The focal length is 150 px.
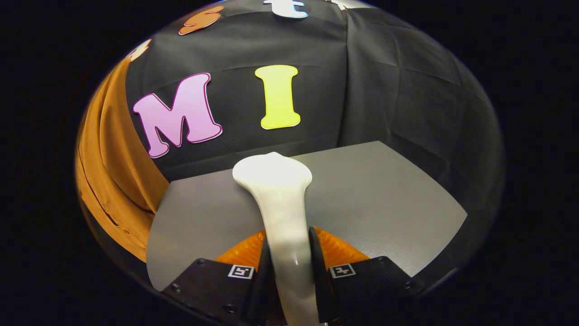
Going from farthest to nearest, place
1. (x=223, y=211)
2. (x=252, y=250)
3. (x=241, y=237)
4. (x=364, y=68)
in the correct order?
(x=364, y=68), (x=223, y=211), (x=241, y=237), (x=252, y=250)

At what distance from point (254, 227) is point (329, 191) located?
11.5 centimetres

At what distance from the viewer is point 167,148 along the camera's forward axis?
450mm

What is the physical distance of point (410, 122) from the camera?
445mm

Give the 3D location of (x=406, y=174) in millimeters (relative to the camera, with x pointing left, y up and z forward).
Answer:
(-203, -12, 209)

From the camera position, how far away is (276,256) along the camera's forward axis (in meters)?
0.101

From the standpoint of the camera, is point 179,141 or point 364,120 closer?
point 179,141

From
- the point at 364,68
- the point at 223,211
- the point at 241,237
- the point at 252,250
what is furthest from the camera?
the point at 364,68

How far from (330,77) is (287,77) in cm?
22.0

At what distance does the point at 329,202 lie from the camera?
18.5cm

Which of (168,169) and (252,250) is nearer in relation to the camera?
(252,250)

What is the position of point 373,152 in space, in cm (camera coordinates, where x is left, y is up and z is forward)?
(-17.1, 4.0, 27.9)

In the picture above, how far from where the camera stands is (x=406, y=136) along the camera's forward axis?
0.490m

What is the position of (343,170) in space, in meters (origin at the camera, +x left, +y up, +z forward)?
(-0.084, -0.003, 0.238)

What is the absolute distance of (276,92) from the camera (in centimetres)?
52.6

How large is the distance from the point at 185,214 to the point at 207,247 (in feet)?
0.265

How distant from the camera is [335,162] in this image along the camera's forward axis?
0.864 ft

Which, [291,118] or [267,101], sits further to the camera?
[291,118]

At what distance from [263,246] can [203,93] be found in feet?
1.898

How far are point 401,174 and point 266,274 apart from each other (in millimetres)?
263

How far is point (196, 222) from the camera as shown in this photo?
0.170 m

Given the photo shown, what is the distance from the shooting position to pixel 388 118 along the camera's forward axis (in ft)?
1.764

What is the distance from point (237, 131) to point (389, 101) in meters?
0.687
